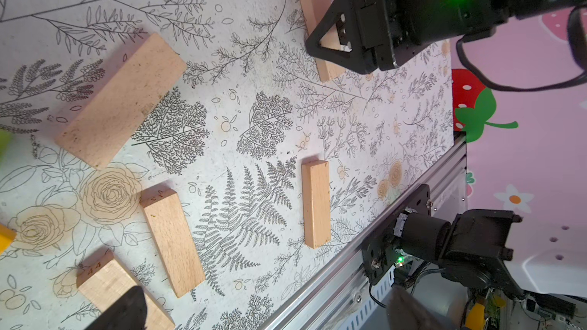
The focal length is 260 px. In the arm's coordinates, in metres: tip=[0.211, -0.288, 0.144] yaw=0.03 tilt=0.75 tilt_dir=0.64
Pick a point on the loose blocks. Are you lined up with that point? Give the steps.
Loose blocks: pixel (173, 242)
Going straight down, the gripper lands at: (170, 214)
Gap right in the picture ≈ 0.002 m
Gap up in the picture ≈ -0.020 m
Picture right, in the arm's axes = (cos(yaw), sin(yaw)) = (cos(0.03), sin(0.03)) = (1.000, 0.030)
Picture up, in the arm's axes = (-sin(yaw), cos(yaw)) = (-0.030, 1.000)
Move = gap right * picture right + gap up * picture up = 0.002 * (1.000, 0.030) + (-0.020) * (-0.030, 1.000) = (0.003, -0.020) m
New position = tip + move = (0.211, -0.288) + (0.003, -0.020) = (0.214, -0.308) m
Length of the move = sqrt(0.003^2 + (-0.020)^2) = 0.02022 m
Lined up (within 0.02 m)? 0.02022 >= 0.02, so no
